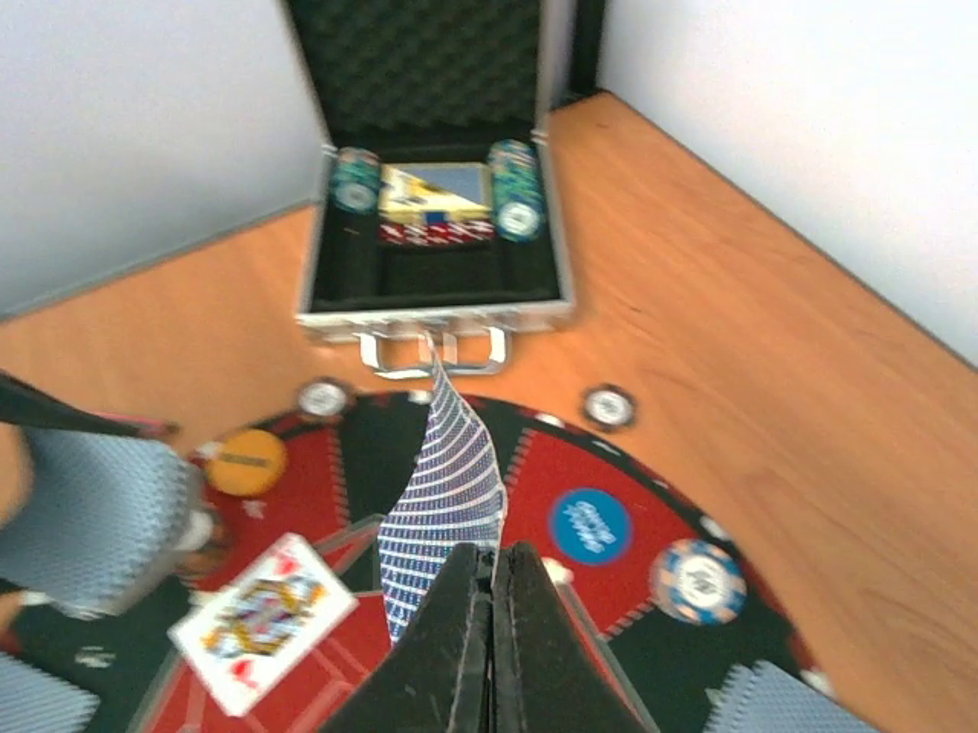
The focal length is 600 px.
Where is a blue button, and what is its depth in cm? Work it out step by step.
Pixel: (589, 519)
Endpoints: (573, 491), (609, 562)
Size in the image = sqrt((609 - 573)^2 + (562 - 491)^2) = 80 px
Physical size ≈ 4.9 cm
Distance = focal length * physical size / size in the image = 600 * 4.9 / 80 = 36.8 cm
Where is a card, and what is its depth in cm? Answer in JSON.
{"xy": [252, 632], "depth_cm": 34.5}
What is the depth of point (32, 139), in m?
0.47
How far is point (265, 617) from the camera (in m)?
0.35
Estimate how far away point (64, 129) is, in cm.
47.2
